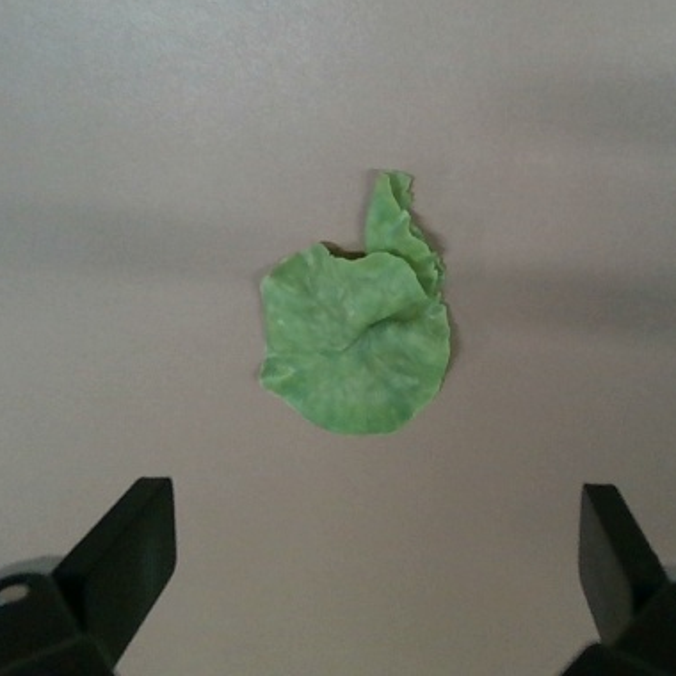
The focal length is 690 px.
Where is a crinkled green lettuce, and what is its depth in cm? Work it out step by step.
Location: (358, 337)
Edges: (264, 303), (442, 303)
Size in pixels = 442 - 264 = 178 px
True size: about 9.3 cm
Distance = focal length * true size / size in pixels = 690 * 9.3 / 178 = 36.1 cm
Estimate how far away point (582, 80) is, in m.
0.33
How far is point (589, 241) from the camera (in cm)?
35.2
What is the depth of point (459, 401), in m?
0.38
